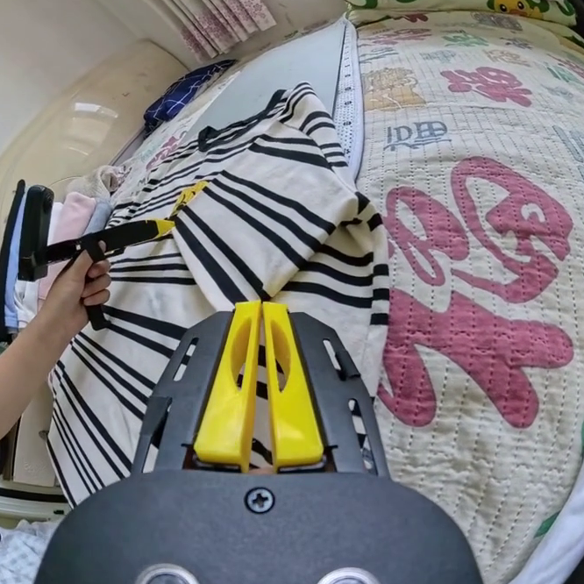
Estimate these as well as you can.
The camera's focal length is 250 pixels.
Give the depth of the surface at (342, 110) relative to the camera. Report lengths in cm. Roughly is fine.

32 cm

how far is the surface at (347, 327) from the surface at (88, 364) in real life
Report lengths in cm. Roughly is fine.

43 cm

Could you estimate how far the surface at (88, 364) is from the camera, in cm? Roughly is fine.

32 cm

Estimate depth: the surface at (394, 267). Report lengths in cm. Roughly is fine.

20 cm

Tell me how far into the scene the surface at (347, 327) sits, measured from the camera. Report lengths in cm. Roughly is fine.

18 cm

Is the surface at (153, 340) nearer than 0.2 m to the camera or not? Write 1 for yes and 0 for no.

0

